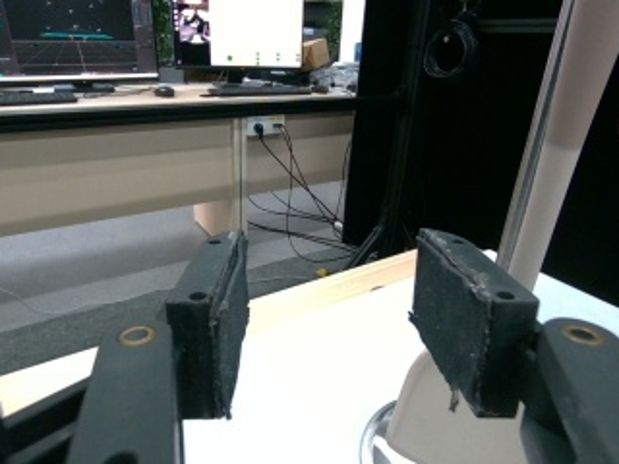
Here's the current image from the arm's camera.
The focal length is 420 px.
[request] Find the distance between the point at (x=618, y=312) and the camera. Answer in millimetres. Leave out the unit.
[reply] 558
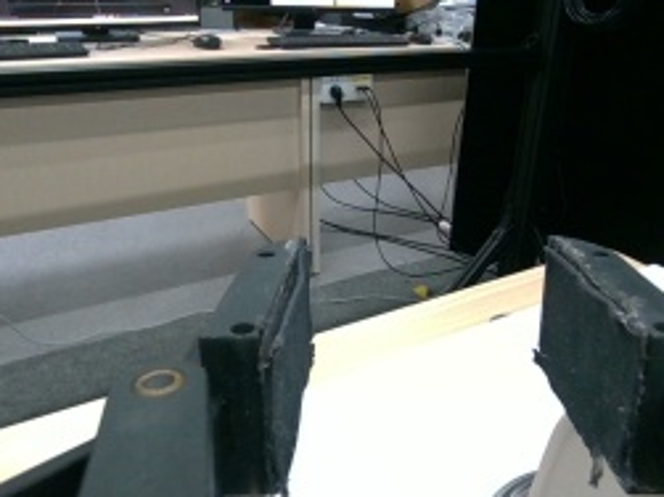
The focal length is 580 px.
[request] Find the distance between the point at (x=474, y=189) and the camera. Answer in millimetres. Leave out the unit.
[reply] 1629
